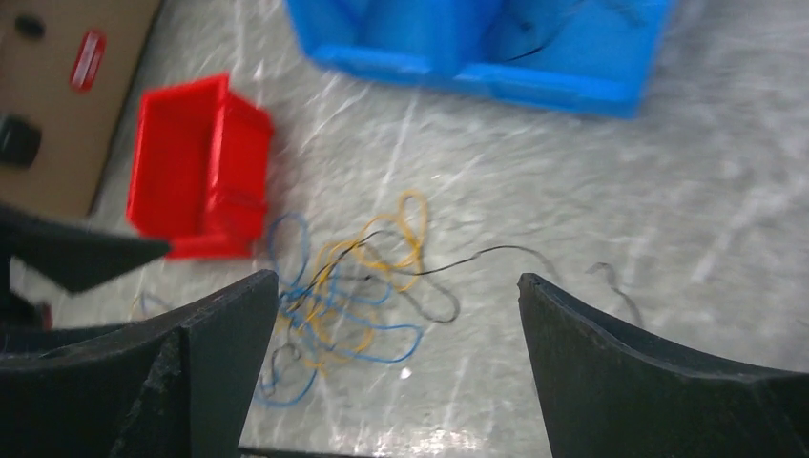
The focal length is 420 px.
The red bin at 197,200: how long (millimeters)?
185 mm.
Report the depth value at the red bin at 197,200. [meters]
0.492 m.
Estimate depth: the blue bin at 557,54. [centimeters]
36.6 cm.
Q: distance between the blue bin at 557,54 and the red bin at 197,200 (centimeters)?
42.3 cm.
